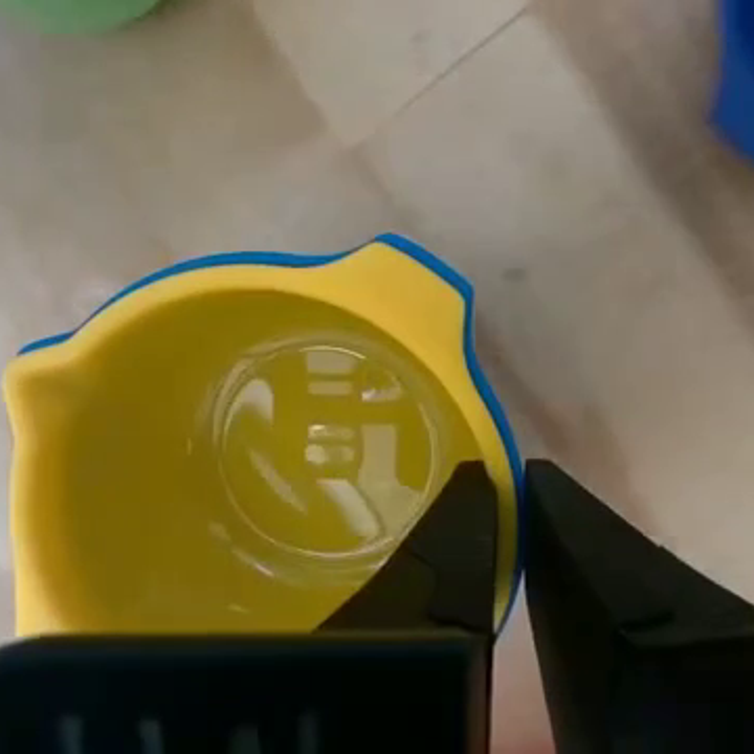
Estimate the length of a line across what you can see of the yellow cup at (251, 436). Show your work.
Real size ≈ 7.1 cm
Endpoints: (15, 445), (505, 427)
Apparent size = √((505 − 15)² + (445 − 427)²) = 490 px
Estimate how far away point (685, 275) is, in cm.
13.4
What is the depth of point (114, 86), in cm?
15.3
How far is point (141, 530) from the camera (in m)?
0.113
